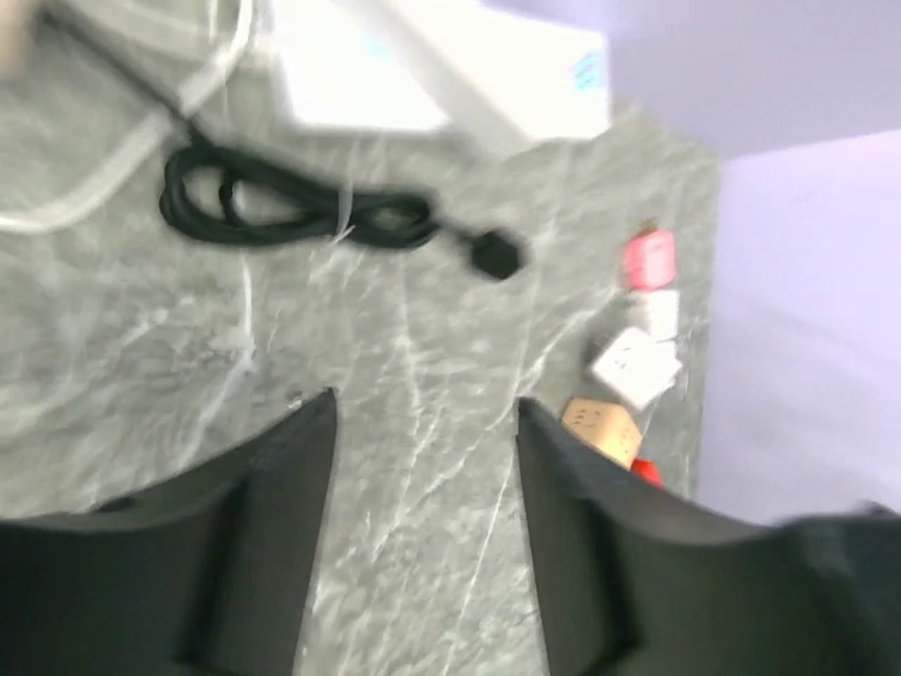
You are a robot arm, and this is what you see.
Operator: Would the small white socket block seen at x=634, y=366 need a longer hook than the cream power strip seen at x=408, y=66 to pull it in to the camera?
Robot: yes
Operator: Would panning the wrist camera slightly left bring the small white socket block seen at x=634, y=366 nearer the image centre?
Robot: no
Operator: In the camera image, which way should you move to go from the small white socket block seen at x=634, y=366 toward the cream power strip seen at x=408, y=66, right or left?
Robot: left
Operator: If depth keying removed only the more distant of the small white socket block seen at x=634, y=366 and the cream power strip seen at x=408, y=66, would the cream power strip seen at x=408, y=66 disappear from the picture?
Robot: no
